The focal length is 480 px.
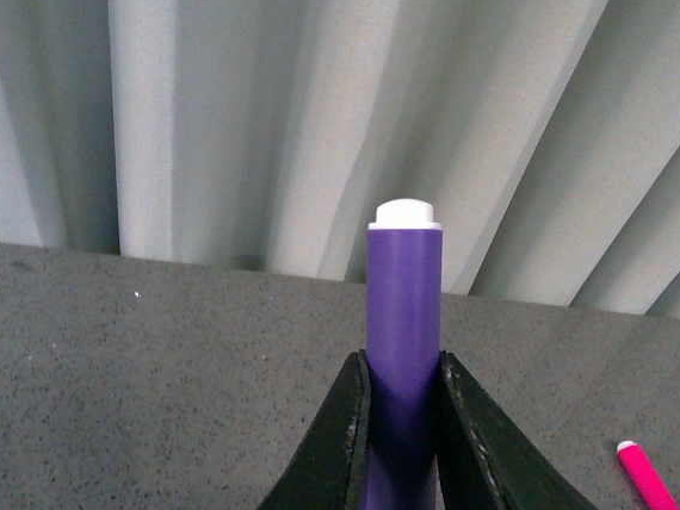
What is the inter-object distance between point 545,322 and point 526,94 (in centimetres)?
24.0

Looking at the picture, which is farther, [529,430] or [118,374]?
[529,430]

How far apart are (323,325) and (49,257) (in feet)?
0.74

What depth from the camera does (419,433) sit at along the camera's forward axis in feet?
0.28

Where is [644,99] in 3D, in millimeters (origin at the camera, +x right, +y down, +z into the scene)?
(255, -130, 391)

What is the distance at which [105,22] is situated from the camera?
0.33 meters

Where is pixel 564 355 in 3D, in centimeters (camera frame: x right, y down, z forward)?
(21.6, 9.7, 44.6)

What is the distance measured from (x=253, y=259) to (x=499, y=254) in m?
0.25

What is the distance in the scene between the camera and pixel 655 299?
53.9cm

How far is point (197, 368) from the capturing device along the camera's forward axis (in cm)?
32.6

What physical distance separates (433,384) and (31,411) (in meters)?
0.27

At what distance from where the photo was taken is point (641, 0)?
35.7cm

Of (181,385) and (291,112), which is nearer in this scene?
(181,385)

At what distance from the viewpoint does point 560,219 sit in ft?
1.51

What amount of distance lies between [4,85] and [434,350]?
13.95 inches

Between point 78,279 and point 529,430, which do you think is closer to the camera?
point 529,430

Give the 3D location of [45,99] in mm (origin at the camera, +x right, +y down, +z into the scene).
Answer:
(-213, -113, 353)

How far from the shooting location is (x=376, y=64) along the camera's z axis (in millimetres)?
330

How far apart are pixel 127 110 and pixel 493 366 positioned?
0.35 metres

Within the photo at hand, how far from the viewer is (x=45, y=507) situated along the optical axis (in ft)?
0.75

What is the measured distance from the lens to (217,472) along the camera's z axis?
26.5 cm

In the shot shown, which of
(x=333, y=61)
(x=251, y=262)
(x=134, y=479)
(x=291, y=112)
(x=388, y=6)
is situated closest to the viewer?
(x=134, y=479)

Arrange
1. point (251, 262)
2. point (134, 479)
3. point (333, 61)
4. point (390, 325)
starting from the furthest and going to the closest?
point (251, 262)
point (333, 61)
point (134, 479)
point (390, 325)
